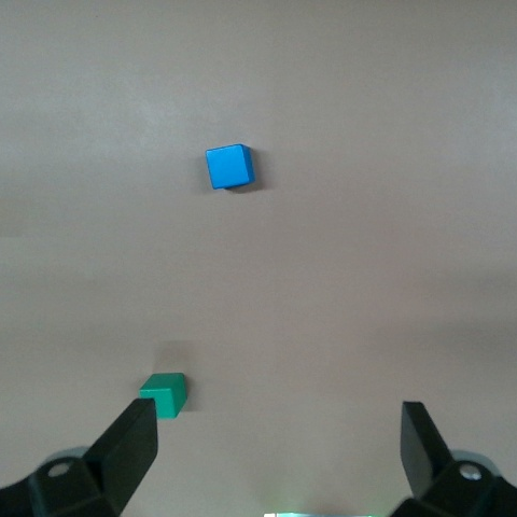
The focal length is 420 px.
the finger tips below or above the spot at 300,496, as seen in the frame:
above
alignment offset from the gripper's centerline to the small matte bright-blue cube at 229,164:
left by 8.8 centimeters; up by 13.8 centimeters
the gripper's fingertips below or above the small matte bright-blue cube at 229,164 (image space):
below
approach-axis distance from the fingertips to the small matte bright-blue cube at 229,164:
38.2 centimeters
